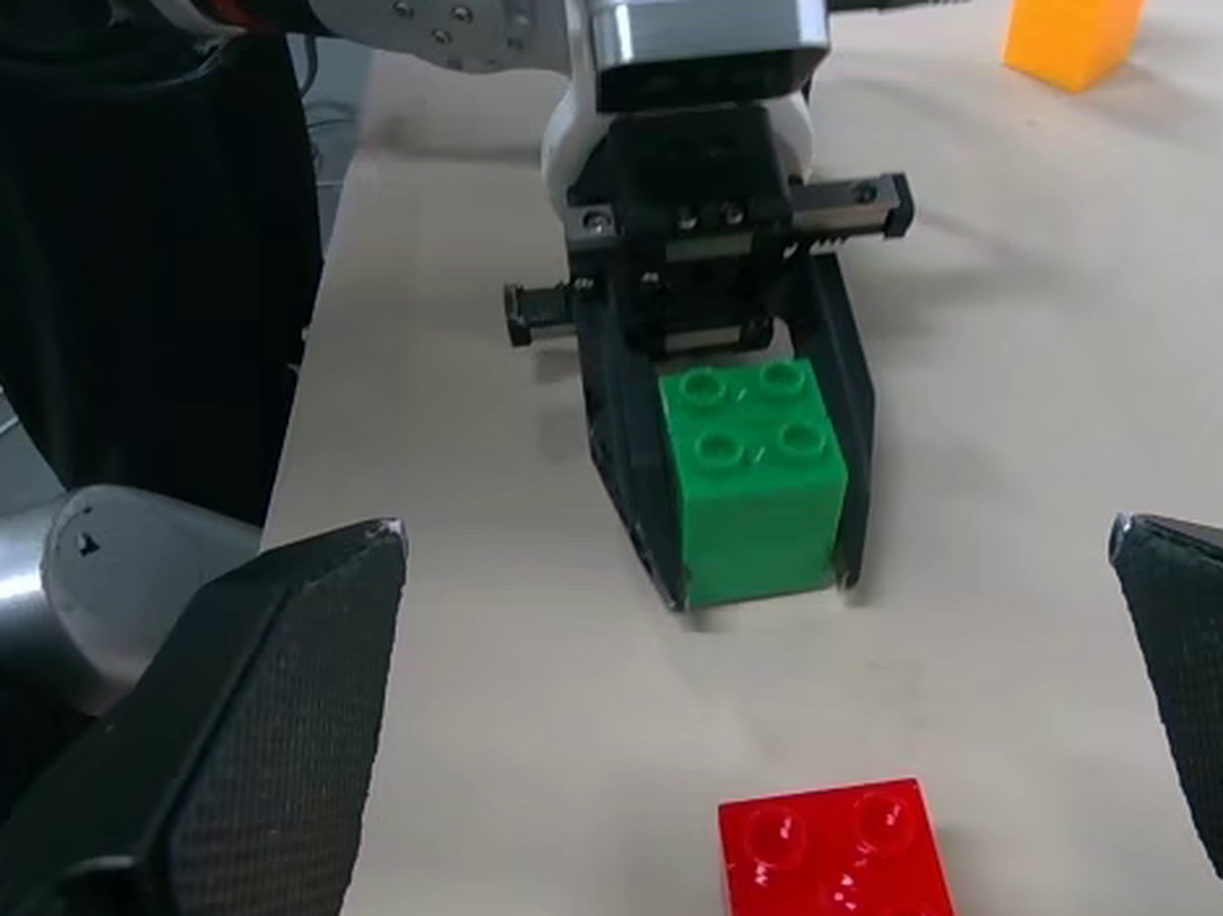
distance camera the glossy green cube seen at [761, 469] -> Its depth is about 7.5 inches.
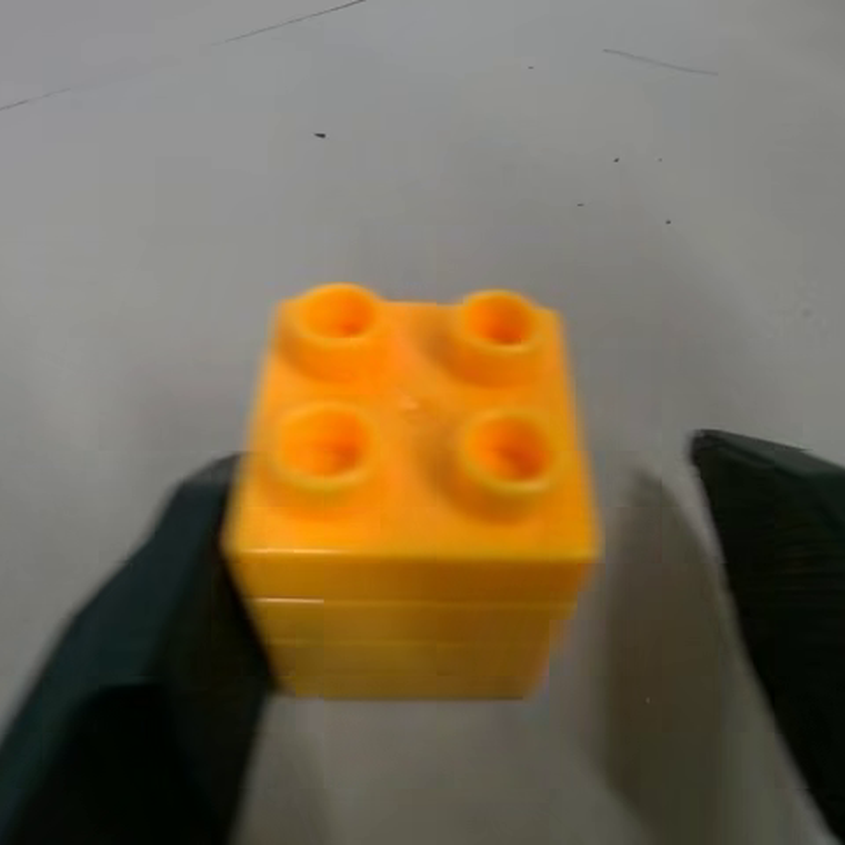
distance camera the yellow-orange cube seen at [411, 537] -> Its depth is about 2.5 inches.
